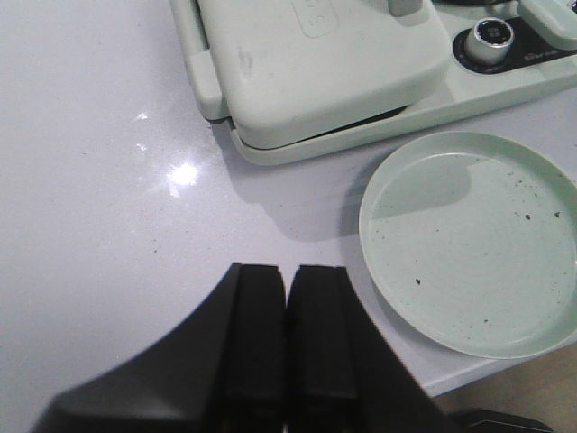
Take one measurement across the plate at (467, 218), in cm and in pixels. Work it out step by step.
True size ~ 18.1 cm
Edges: (468, 133), (468, 353)
Size in the image = 353 - 133 = 220 px
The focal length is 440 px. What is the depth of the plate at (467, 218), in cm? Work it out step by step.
Depth = focal length * true size / size in the image = 440 * 18.1 / 220 = 36.2 cm
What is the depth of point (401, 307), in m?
0.338
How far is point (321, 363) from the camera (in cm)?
7.7
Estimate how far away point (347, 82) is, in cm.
30.6
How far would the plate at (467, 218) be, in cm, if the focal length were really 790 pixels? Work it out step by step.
Depth = focal length * true size / size in the image = 790 * 18.1 / 220 = 65.0 cm
